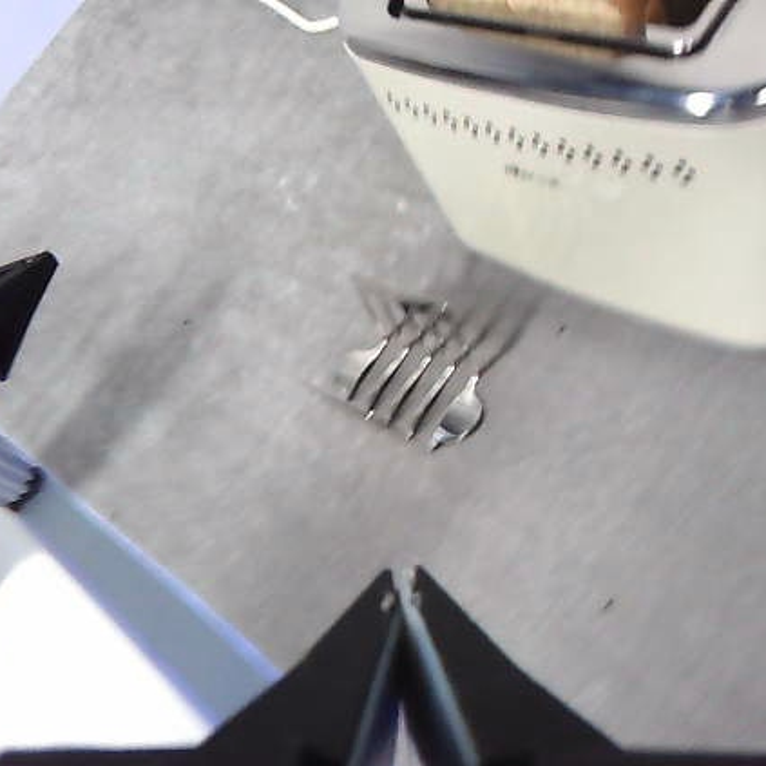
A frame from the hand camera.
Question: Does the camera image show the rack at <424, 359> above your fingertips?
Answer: yep

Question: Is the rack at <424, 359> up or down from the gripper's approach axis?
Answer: down

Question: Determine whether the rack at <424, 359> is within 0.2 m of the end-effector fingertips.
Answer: nope

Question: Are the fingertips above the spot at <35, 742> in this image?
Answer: yep

